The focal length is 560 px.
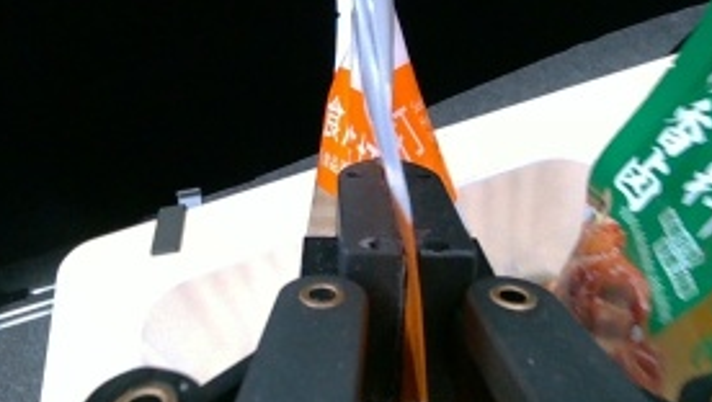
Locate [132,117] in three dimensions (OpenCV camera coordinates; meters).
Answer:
(-0.364, -0.137, 0.888)

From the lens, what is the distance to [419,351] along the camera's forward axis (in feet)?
0.255

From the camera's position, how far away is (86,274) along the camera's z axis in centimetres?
40.0

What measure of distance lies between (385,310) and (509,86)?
1.092 meters

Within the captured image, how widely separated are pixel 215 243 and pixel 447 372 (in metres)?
0.343

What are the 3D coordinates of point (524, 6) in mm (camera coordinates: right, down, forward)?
(306, -355, 1013)

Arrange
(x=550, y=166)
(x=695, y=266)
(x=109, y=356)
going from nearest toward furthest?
(x=695, y=266) → (x=550, y=166) → (x=109, y=356)

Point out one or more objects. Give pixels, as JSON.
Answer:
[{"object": "thin film", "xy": [367, 47]}]

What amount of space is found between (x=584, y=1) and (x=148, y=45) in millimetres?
788

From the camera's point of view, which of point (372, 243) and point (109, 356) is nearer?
point (372, 243)

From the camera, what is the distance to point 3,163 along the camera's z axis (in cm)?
87.7

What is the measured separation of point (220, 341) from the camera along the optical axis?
303mm

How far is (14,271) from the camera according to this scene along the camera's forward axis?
123.8 centimetres

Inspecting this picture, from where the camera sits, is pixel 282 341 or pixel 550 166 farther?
pixel 550 166

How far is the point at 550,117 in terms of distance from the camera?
1.425 ft

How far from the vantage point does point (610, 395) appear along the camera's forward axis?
0.056m

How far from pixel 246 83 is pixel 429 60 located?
34.4 cm

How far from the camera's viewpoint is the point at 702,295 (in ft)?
0.636
